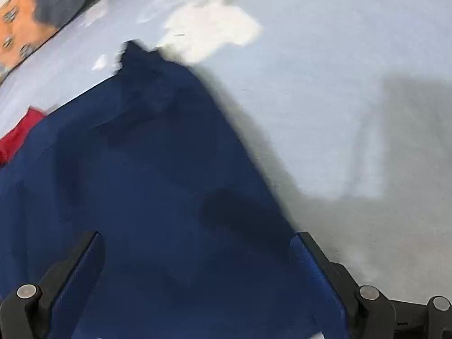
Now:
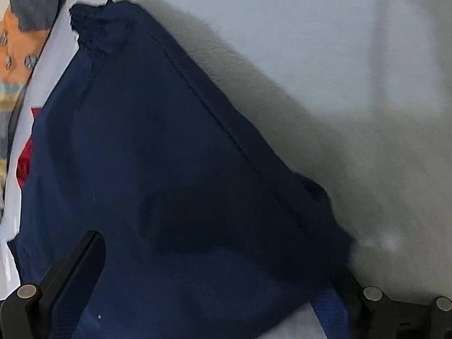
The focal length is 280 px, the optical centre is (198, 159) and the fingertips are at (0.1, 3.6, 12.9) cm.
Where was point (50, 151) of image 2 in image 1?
[54, 166]
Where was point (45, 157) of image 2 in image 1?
[44, 168]
